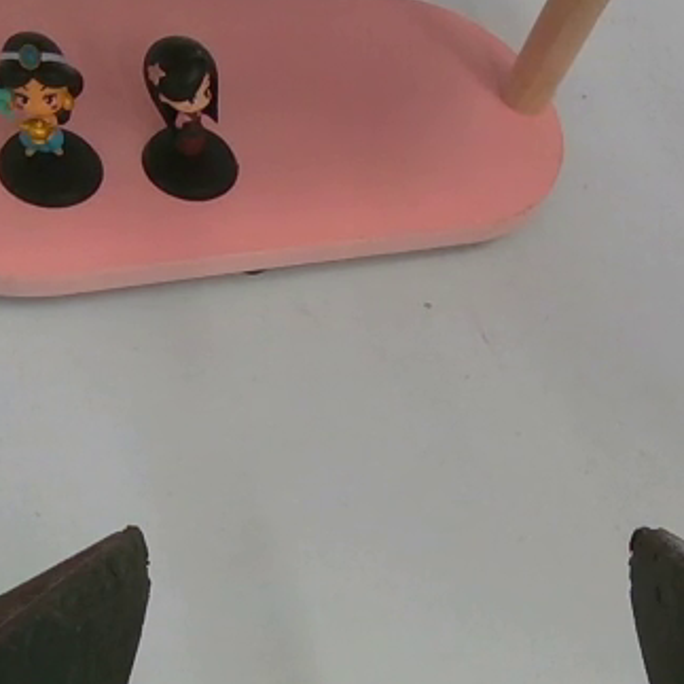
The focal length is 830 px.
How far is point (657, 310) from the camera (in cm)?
50.9
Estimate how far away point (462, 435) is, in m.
0.431
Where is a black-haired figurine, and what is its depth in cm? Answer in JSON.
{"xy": [187, 157], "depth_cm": 41.0}
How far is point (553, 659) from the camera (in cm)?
39.5
